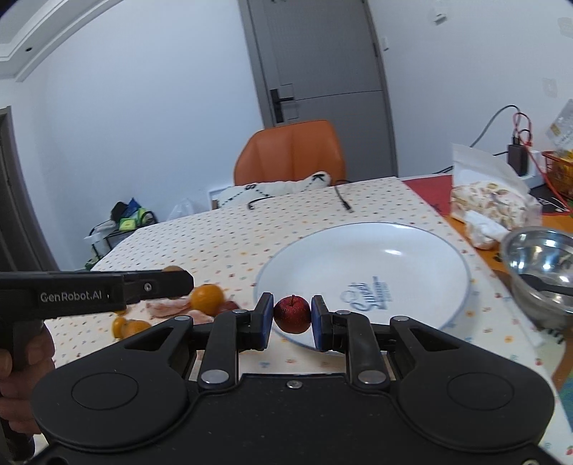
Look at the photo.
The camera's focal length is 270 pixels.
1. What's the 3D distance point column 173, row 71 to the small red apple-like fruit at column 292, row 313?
202.2 cm
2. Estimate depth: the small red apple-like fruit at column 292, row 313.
12.2 cm
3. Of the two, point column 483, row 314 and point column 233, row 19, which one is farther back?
Point column 233, row 19
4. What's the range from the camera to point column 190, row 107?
162.7 cm
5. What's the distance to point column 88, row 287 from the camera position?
10.1 cm
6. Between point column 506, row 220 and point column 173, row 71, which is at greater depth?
Point column 173, row 71
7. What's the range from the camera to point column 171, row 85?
154.2 cm
